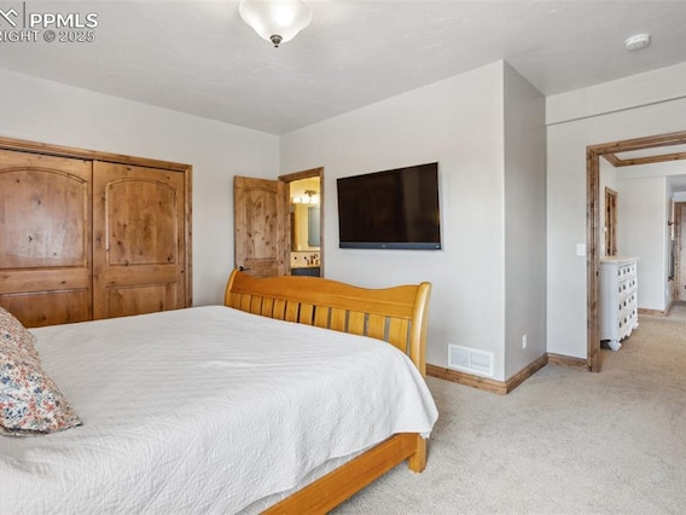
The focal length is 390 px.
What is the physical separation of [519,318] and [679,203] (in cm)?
719

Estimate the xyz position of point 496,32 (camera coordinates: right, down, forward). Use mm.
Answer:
(1015, -1488, 2605)

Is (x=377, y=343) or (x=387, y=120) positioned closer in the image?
(x=377, y=343)

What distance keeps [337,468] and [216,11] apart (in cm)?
253

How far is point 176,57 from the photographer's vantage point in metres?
2.85

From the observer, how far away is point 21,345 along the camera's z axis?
138 cm

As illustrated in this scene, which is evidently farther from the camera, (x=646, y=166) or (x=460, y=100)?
(x=646, y=166)

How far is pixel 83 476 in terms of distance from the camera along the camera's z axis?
89 centimetres

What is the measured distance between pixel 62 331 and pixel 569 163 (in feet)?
13.9

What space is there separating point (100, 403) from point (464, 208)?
290 cm

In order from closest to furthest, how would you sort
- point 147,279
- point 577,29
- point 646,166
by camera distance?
point 577,29 < point 147,279 < point 646,166

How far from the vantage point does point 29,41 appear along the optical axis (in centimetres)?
261

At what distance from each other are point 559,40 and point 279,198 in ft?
10.7

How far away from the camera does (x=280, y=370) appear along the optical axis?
1.51 m

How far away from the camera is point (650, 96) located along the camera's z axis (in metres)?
3.27

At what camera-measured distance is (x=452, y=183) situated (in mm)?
3390

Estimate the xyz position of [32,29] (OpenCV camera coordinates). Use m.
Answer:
(-2.03, -1.49, 2.50)

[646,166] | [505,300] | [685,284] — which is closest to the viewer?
[505,300]

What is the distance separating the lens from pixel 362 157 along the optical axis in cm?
403

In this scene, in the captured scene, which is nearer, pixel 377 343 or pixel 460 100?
pixel 377 343

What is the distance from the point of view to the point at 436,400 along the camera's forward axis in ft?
9.65

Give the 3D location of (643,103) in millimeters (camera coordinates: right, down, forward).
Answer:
(2491, -1279, 3306)

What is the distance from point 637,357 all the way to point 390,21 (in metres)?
4.01
